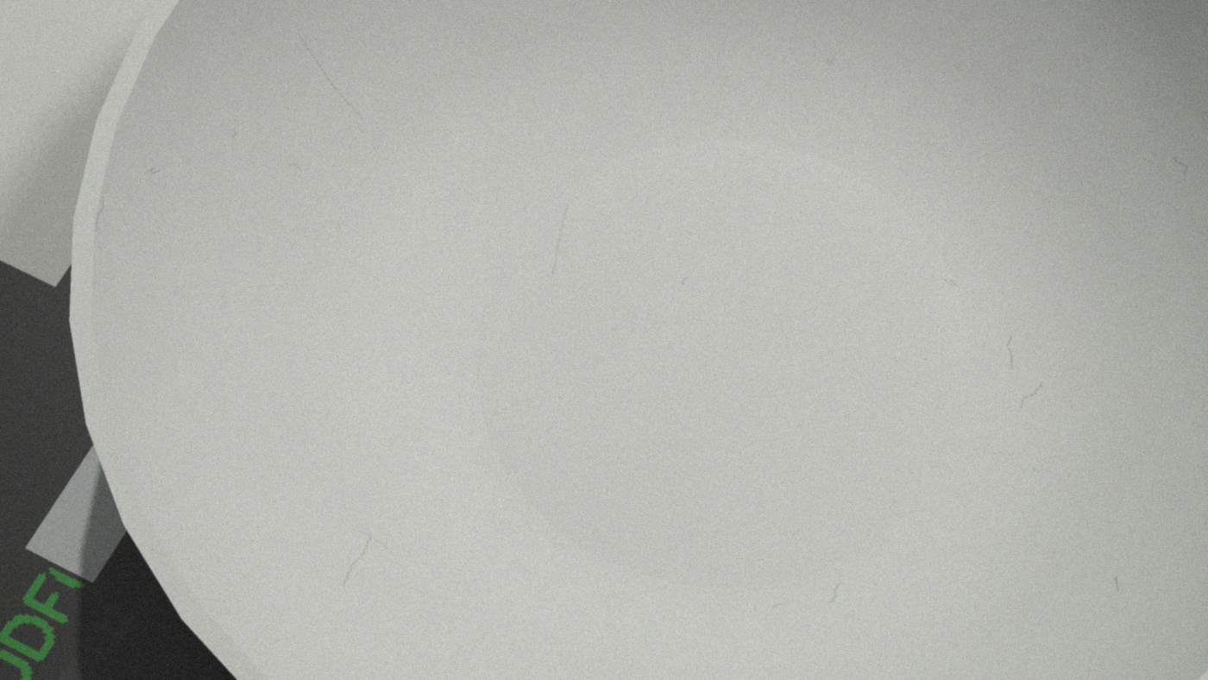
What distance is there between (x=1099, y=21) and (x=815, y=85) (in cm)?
4.6

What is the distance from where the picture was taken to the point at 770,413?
1.348 feet

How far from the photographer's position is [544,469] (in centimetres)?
40.8

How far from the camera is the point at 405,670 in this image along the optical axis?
37.9cm

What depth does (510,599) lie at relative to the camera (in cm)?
39.8

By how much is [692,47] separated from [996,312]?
6.5cm

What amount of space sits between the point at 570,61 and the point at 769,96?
32 millimetres

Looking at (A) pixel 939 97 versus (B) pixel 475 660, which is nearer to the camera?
(B) pixel 475 660

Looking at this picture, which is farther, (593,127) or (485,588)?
(593,127)

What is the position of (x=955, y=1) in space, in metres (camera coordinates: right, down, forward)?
(0.055, -0.053, 0.428)

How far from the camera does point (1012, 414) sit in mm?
409

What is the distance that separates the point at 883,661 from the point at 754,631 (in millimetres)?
19

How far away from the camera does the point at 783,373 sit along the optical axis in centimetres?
41.4

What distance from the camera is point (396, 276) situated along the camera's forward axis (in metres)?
0.421

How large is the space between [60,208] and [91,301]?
0.201 ft

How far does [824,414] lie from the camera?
1.347 feet

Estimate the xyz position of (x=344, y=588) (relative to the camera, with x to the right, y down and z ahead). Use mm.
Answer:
(-37, 35, 387)

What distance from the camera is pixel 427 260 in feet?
1.388

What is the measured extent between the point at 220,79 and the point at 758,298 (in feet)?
0.289

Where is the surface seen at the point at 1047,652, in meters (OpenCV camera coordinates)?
(0.062, 0.044, 0.380)
